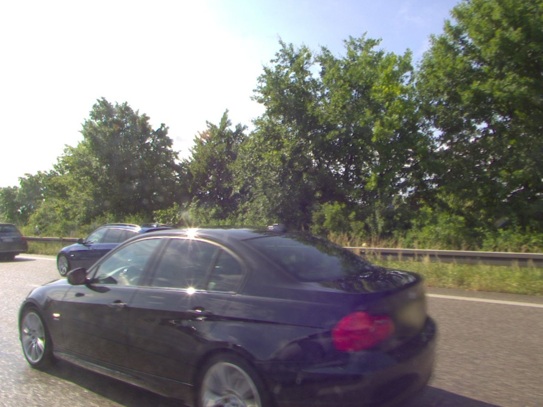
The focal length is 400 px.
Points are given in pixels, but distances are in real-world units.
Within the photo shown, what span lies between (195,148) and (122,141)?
516 centimetres

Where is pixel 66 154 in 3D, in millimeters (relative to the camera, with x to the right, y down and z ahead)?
(-14432, -3324, 28932)

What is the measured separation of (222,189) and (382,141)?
9937 mm

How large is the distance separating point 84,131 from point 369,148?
18.6m

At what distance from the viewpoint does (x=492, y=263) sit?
362 inches

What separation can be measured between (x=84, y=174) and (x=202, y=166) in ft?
25.2

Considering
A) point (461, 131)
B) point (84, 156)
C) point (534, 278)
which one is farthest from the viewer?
point (84, 156)

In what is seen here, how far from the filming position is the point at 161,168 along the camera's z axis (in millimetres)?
26565

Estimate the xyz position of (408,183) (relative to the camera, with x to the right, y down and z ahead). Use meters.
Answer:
(6.04, -0.86, 17.81)

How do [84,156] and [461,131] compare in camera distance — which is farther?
[84,156]

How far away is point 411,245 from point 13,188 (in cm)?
3976

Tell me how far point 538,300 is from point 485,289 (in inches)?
40.7

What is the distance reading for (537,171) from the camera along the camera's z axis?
11.8 meters

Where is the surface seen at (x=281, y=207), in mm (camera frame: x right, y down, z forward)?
(381, 143, 15833)

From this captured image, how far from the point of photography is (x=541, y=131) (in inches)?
484

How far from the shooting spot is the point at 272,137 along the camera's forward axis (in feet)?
64.5

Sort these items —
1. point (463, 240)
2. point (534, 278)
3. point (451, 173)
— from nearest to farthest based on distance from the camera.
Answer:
point (534, 278), point (463, 240), point (451, 173)

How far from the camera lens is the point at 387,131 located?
13.6 m

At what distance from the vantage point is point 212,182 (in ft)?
69.7

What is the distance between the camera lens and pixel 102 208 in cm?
2450

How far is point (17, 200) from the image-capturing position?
37844mm

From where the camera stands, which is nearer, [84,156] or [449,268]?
[449,268]

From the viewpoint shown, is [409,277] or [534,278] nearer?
[534,278]
